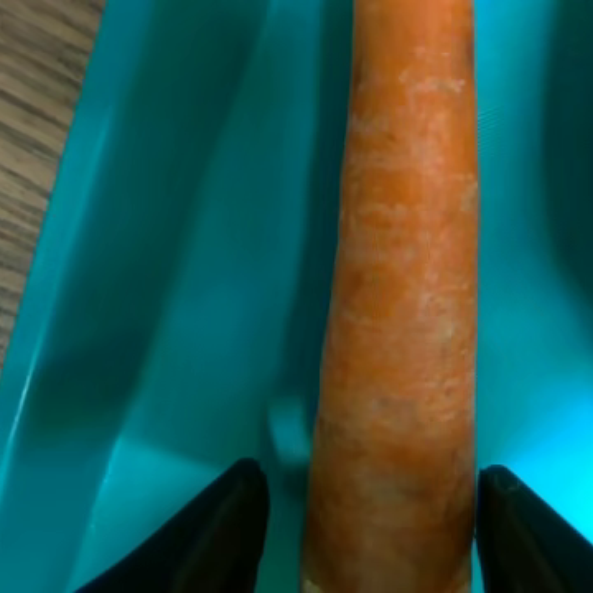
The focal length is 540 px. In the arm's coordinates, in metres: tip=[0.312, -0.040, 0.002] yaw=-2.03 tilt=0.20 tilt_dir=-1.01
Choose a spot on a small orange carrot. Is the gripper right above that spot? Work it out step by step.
Small orange carrot: at (392, 462)
Going straight down, the gripper lands at: (368, 487)
Error right in the image ≈ 0.003 m
Error up in the image ≈ 0.015 m
Image right, in the arm's axes = (cos(yaw), sin(yaw)) = (cos(-2.03), sin(-2.03)) = (-0.443, -0.896)
Image up, in the arm's axes = (-sin(yaw), cos(yaw)) = (0.896, -0.443)
Move = error right × image right + error up × image up = 0.003 × (-0.443, -0.896) + 0.015 × (0.896, -0.443) = (0.012, -0.009) m
Goal = tip + move = (0.312, -0.040) + (0.012, -0.009) = (0.324, -0.049) m
Distance to move = √(0.012² + (-0.009)²) = 0.015 m
Lined up (within 0.02 m)? 0.015 < 0.02, so yes
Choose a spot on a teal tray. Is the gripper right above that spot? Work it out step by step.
Teal tray: at (168, 330)
Going straight down, the gripper lands at: (368, 487)
Error right in the image ≈ -0.034 m
Error up in the image ≈ 0.028 m
Image right, in the arm's axes = (cos(yaw), sin(yaw)) = (cos(-2.03), sin(-2.03)) = (-0.443, -0.896)
Image up, in the arm's axes = (-sin(yaw), cos(yaw)) = (0.896, -0.443)
Move = error right × image right + error up × image up = -0.034 × (-0.443, -0.896) + 0.028 × (0.896, -0.443) = (0.040, 0.018) m
Goal = tip + move = (0.312, -0.040) + (0.040, 0.018) = (0.352, -0.022) m
Distance to move = √(0.040² + 0.018²) = 0.044 m
Lined up (within 0.02 m)? 0.044 ≥ 0.02, so no
